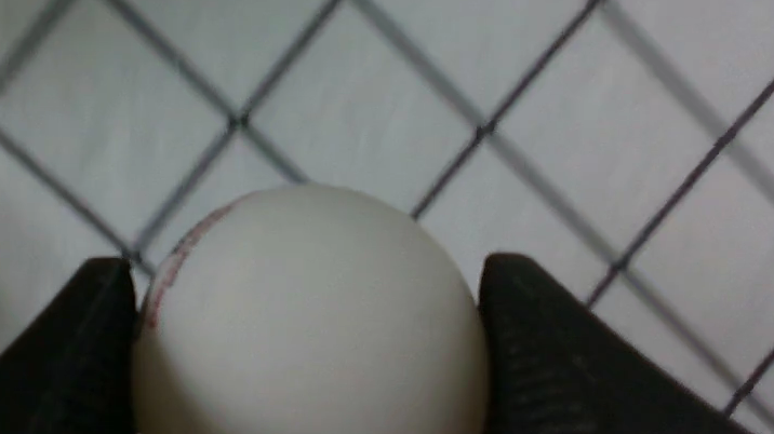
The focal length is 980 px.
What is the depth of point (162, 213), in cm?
23.3
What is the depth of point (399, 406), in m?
0.10
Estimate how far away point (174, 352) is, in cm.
10.0
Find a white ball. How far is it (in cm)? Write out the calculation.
Position in the image: (311, 349)
Edges: (143, 316), (479, 316)
Apparent size = 479 − 143 = 336 px
True size ≈ 3.6 cm
Distance from the camera = focal length × true size / apparent size = 980 × 3.6 / 336 = 10.5 cm
